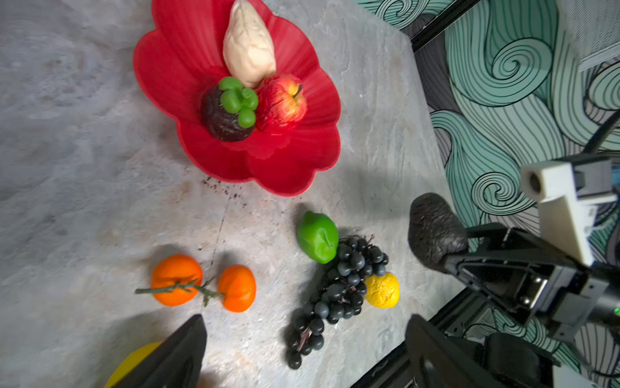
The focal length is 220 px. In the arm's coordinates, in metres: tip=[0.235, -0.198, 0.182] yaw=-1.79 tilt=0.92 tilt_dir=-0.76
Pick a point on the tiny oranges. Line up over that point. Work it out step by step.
Tiny oranges: pixel (236, 288)
Going straight down, the gripper lands at: (218, 294)
Error right in the image ≈ 0.015 m
Error up in the image ≈ 0.005 m
Image right, in the arm's axes = (cos(yaw), sin(yaw)) = (cos(-1.79), sin(-1.79)) = (-0.217, -0.976)
Image up, in the arm's axes = (-sin(yaw), cos(yaw)) = (0.976, -0.217)
Move = error right × image right + error up × image up = 0.015 × (-0.217, -0.976) + 0.005 × (0.976, -0.217) = (0.002, -0.016) m
New position = tip + move = (0.235, -0.198) + (0.002, -0.016) = (0.237, -0.214) m
Distance to move = √(0.002² + (-0.016)²) = 0.016 m
Lined up already (within 0.02 m)? 0.016 < 0.02, so yes
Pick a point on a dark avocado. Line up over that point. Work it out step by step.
Dark avocado: pixel (434, 231)
Going straight down, the gripper lands at: (218, 294)
Error right in the image ≈ 0.169 m
Error up in the image ≈ 0.053 m
Image right, in the arm's axes = (cos(yaw), sin(yaw)) = (cos(-1.79), sin(-1.79)) = (-0.217, -0.976)
Image up, in the arm's axes = (-sin(yaw), cos(yaw)) = (0.976, -0.217)
Move = error right × image right + error up × image up = 0.169 × (-0.217, -0.976) + 0.053 × (0.976, -0.217) = (0.015, -0.176) m
New position = tip + move = (0.235, -0.198) + (0.015, -0.176) = (0.250, -0.374) m
Distance to move = √(0.015² + (-0.176)²) = 0.177 m
Lined up already (within 0.02 m)? 0.177 ≥ 0.02, so no
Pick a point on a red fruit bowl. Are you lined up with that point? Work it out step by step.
Red fruit bowl: pixel (168, 67)
Going straight down, the gripper lands at: (218, 294)
Error right in the image ≈ -0.072 m
Error up in the image ≈ 0.209 m
Image right, in the arm's axes = (cos(yaw), sin(yaw)) = (cos(-1.79), sin(-1.79)) = (-0.217, -0.976)
Image up, in the arm's axes = (-sin(yaw), cos(yaw)) = (0.976, -0.217)
Move = error right × image right + error up × image up = -0.072 × (-0.217, -0.976) + 0.209 × (0.976, -0.217) = (0.220, 0.025) m
New position = tip + move = (0.235, -0.198) + (0.220, 0.025) = (0.455, -0.173) m
Distance to move = √(0.220² + 0.025²) = 0.221 m
Lined up (within 0.02 m)? 0.221 ≥ 0.02, so no
